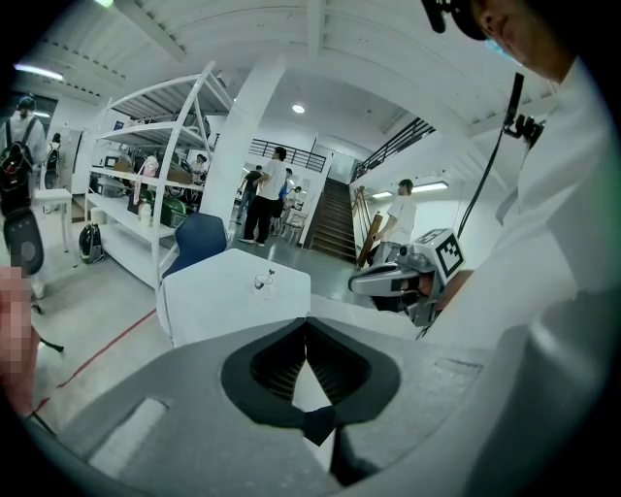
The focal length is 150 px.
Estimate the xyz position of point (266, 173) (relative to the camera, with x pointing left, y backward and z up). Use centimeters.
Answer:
(71.1, -221.7, 120.9)

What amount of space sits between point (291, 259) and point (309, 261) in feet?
1.134

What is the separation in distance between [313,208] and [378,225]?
5.120 ft

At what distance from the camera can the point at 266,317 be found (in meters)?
0.539

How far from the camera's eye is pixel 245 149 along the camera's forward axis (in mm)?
1246

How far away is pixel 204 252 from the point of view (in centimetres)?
110.0

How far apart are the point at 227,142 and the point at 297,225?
234.5 centimetres

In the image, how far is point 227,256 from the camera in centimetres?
90.9

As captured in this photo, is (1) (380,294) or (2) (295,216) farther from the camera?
(2) (295,216)

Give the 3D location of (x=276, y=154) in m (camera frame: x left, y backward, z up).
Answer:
(0.581, -2.273, 1.597)

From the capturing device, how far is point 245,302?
0.586m

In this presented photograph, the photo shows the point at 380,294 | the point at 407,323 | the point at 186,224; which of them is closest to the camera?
the point at 380,294

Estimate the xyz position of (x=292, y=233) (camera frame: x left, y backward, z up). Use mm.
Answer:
(400, -3421, 305)

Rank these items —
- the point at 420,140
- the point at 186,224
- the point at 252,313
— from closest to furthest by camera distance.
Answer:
the point at 252,313 → the point at 186,224 → the point at 420,140

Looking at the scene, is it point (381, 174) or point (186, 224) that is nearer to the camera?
point (186, 224)

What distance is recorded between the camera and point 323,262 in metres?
2.884

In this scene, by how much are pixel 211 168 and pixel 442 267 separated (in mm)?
1622

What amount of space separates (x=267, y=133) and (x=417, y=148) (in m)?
6.448

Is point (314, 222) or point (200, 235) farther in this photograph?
point (314, 222)

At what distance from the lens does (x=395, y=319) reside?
1.675 metres

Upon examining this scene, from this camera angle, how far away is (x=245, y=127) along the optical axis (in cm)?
110.4

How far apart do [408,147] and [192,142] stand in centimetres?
361.4

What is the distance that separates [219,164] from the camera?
1.110 m
